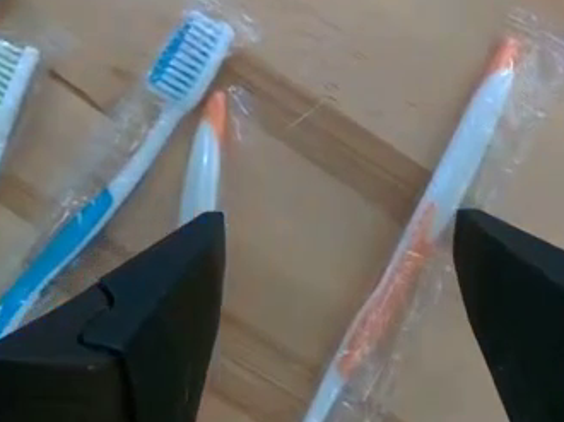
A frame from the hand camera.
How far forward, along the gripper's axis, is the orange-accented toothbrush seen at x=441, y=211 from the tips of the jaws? 6.4 cm.
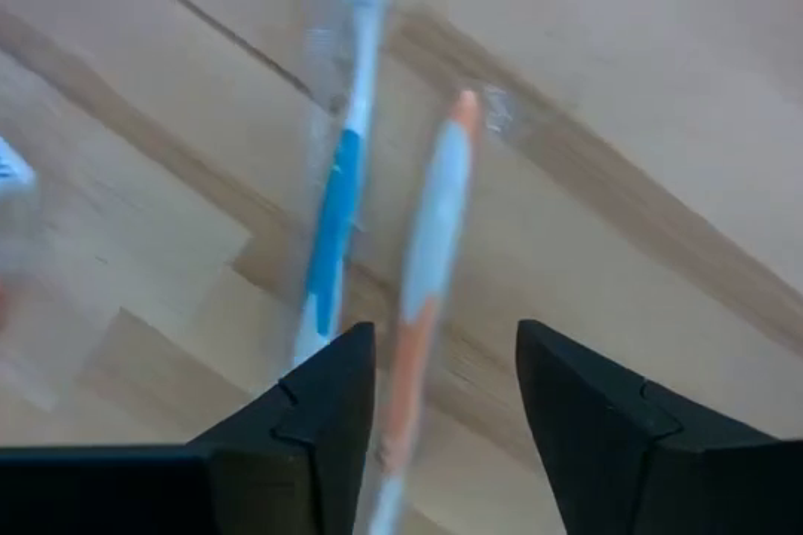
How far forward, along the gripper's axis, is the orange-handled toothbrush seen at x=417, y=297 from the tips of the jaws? 4.3 cm.
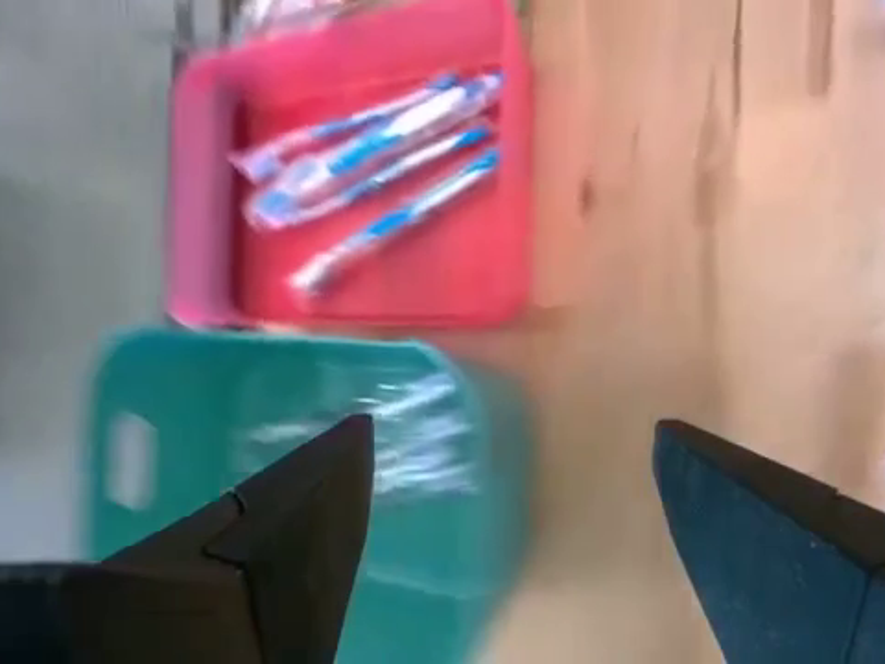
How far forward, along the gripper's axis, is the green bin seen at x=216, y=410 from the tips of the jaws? 30.4 cm.
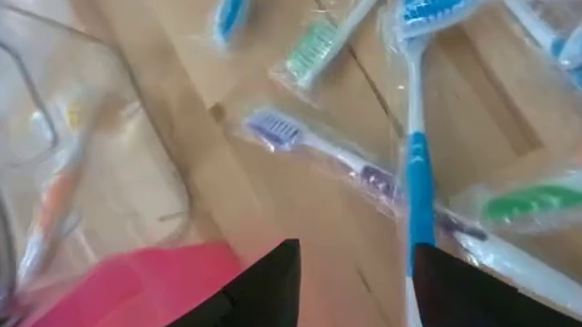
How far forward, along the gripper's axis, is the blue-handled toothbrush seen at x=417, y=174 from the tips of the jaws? 6.1 cm.
